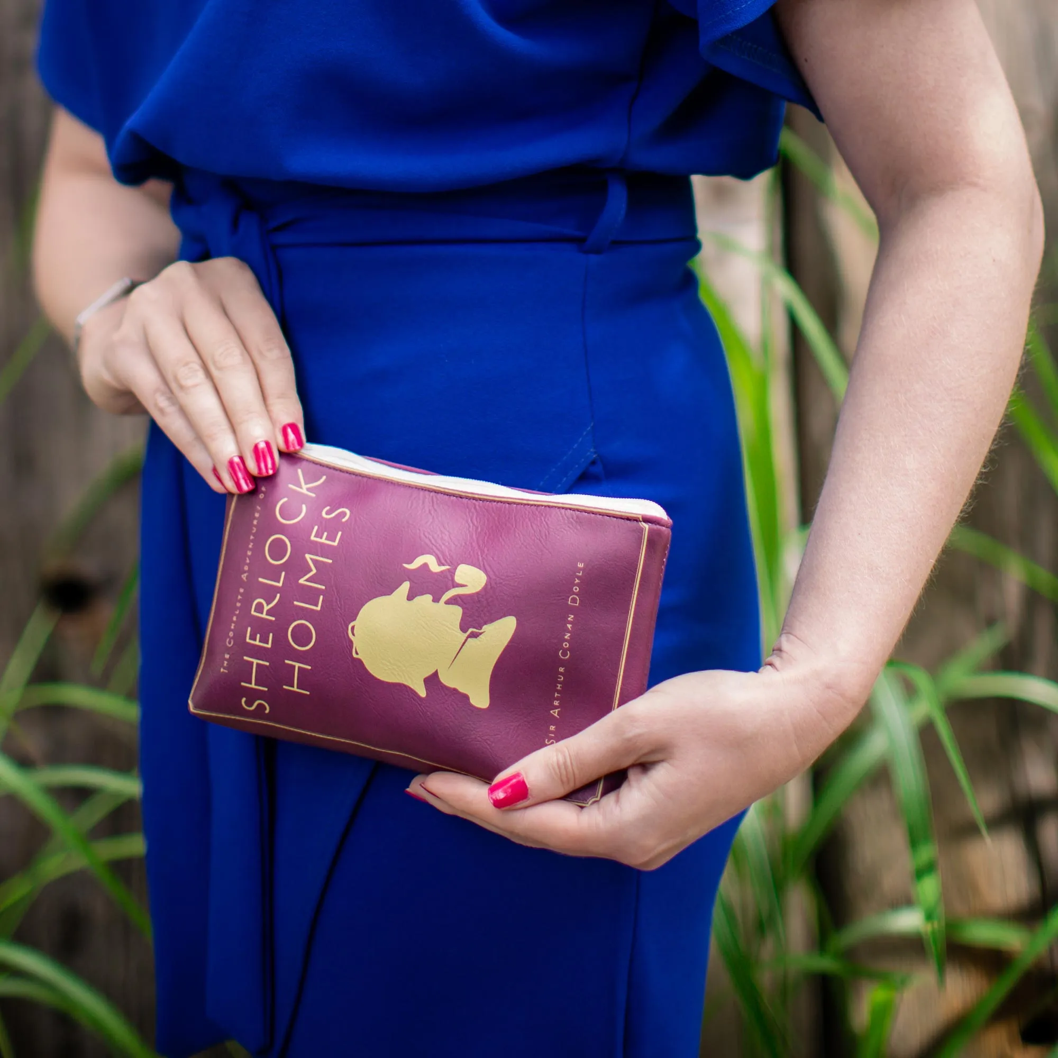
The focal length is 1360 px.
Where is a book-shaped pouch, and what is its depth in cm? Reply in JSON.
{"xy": [426, 613], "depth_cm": 60.8}
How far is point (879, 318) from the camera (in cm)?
62.3
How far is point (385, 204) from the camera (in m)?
0.655
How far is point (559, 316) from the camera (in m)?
0.650
